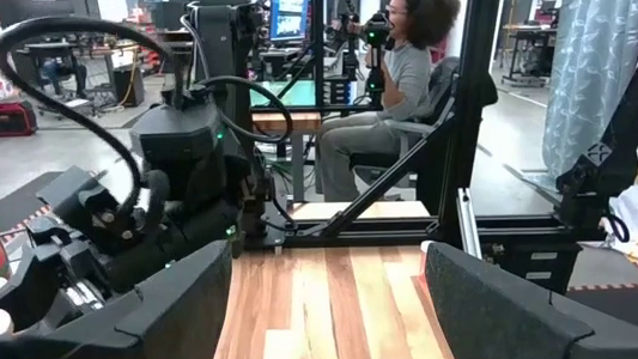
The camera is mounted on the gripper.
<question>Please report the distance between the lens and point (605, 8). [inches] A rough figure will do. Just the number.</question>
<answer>95</answer>
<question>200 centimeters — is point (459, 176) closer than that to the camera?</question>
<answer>yes</answer>
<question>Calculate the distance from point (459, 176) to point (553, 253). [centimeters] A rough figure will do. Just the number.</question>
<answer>24</answer>
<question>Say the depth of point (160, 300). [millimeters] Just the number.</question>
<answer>67</answer>
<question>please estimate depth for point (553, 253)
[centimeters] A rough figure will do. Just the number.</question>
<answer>71</answer>
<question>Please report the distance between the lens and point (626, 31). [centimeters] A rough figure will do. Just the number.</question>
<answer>233</answer>
